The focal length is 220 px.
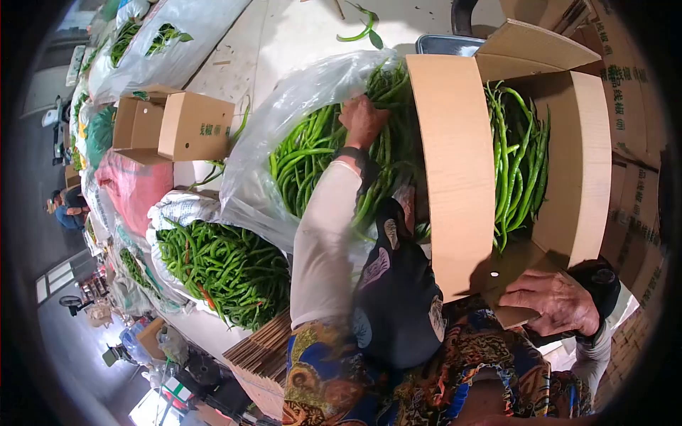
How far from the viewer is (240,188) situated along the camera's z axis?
24.70 inches

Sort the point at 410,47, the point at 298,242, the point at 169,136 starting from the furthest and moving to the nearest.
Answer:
the point at 410,47, the point at 169,136, the point at 298,242

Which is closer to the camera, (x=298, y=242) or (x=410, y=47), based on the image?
(x=298, y=242)

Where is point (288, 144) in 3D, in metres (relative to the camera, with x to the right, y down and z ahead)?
(-0.146, -0.152, 0.563)

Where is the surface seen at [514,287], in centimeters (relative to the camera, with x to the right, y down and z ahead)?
(23.8, 12.0, 21.3)

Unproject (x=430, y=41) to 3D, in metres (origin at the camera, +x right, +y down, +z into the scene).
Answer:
(0.207, -0.376, 0.381)

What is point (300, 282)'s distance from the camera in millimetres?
249

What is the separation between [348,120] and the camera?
43.6 cm

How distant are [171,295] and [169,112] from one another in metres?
0.870

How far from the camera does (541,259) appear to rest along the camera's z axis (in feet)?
0.911

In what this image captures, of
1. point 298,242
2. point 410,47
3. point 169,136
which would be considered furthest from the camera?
point 410,47

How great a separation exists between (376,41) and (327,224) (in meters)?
0.528

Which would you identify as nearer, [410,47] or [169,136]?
[169,136]

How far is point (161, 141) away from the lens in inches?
17.59

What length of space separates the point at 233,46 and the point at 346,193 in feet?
2.400

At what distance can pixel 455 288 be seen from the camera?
0.890ft

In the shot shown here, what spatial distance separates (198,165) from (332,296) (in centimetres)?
81.1

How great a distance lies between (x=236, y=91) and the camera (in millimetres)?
622

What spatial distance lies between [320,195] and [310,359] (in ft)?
0.715

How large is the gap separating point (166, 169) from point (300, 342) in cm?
89.9

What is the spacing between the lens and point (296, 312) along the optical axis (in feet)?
0.739

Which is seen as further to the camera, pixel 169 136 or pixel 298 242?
pixel 169 136

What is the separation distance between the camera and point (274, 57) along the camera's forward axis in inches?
21.84
